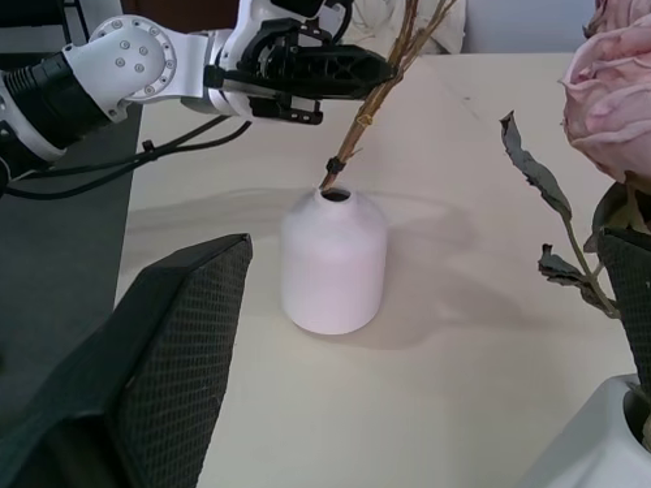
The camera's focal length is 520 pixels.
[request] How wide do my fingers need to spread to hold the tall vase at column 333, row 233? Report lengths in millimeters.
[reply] I'd estimate 69 mm.
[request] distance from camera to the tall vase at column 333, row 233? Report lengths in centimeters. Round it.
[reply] Roughly 32 cm from the viewpoint.
